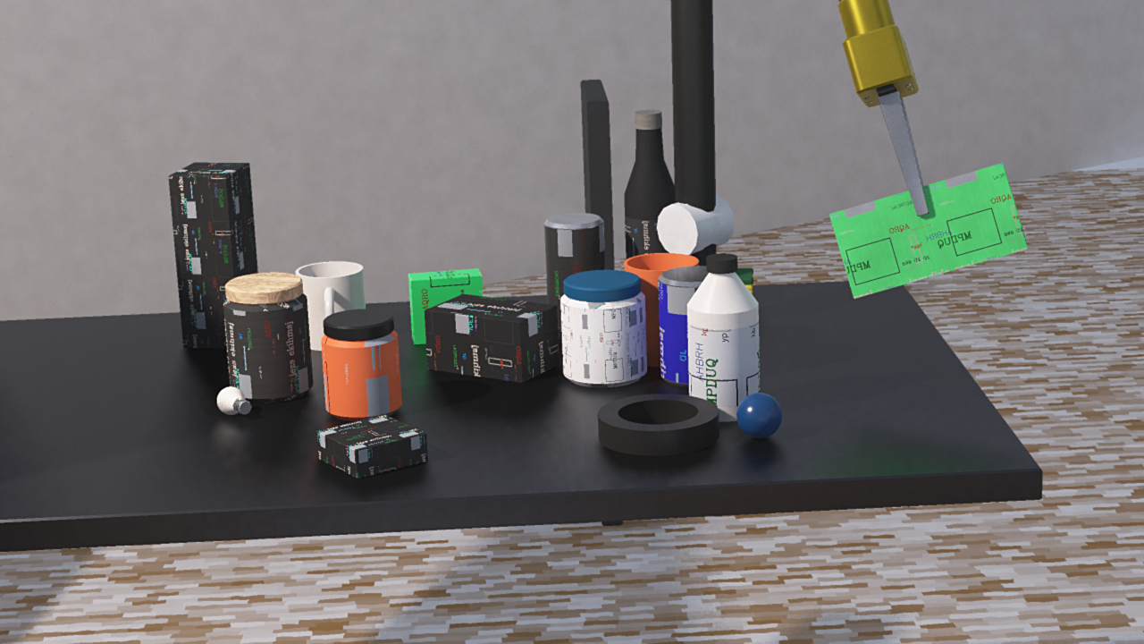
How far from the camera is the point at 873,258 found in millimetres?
2200

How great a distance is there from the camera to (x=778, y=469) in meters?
1.990

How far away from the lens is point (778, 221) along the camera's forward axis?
6.431m

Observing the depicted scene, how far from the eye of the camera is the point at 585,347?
88.06 inches

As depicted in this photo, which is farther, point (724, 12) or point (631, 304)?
point (724, 12)

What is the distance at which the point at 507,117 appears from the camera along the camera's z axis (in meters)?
5.851

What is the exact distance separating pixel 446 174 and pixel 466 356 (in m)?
3.513

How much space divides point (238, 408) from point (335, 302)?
26.0 cm

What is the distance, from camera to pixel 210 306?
243.1 centimetres

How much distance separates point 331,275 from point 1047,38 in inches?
189.17

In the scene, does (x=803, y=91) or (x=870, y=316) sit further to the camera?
(x=803, y=91)

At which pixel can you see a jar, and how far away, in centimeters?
(268, 336), 221.9 centimeters

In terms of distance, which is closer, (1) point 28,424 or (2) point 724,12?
(1) point 28,424

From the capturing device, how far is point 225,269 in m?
2.415

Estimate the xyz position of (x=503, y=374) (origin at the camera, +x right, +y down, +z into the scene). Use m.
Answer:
(-0.071, 0.054, 2.284)

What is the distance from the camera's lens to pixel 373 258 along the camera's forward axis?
5716 mm

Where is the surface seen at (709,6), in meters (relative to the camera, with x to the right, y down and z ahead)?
(0.145, -0.333, 2.342)

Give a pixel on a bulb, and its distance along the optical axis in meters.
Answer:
[232, 402], 2.189 meters

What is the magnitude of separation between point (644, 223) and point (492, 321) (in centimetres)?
27.2
